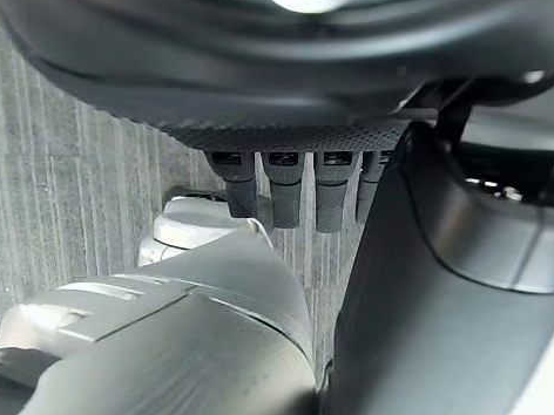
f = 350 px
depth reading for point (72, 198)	54.1 cm
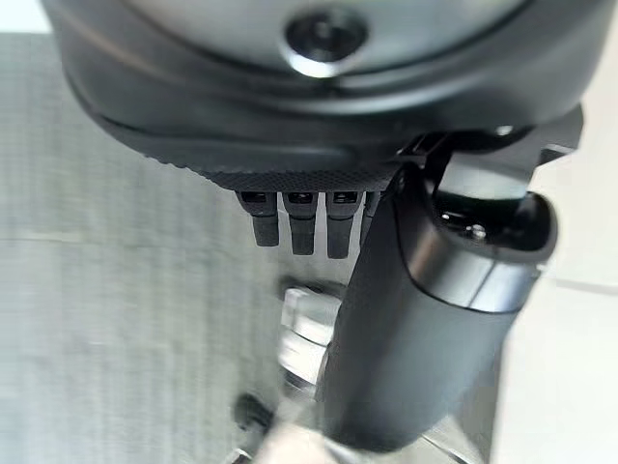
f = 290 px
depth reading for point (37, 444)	59.8 cm
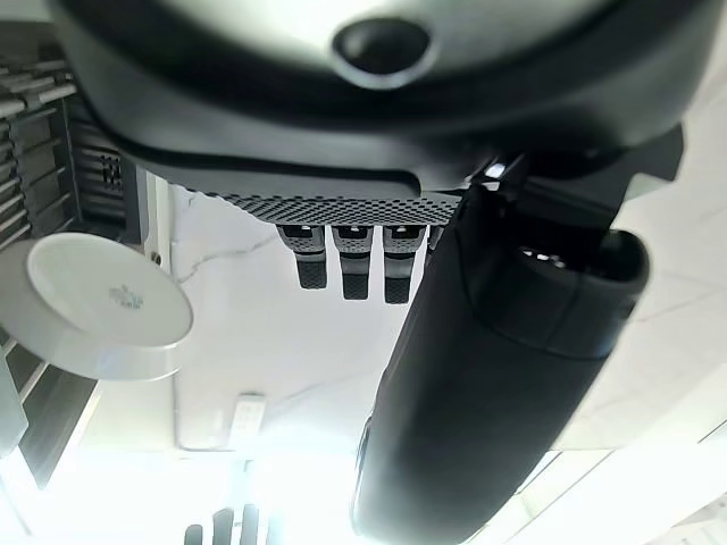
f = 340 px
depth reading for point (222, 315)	74.7 cm
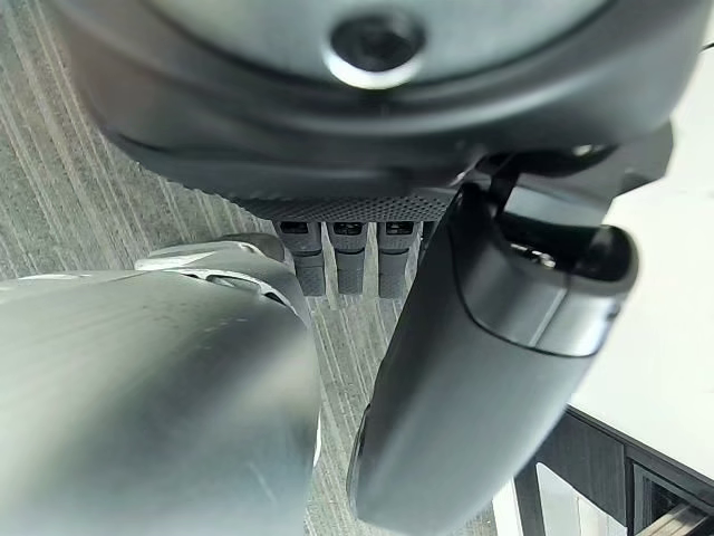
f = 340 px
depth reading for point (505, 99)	4.4 cm
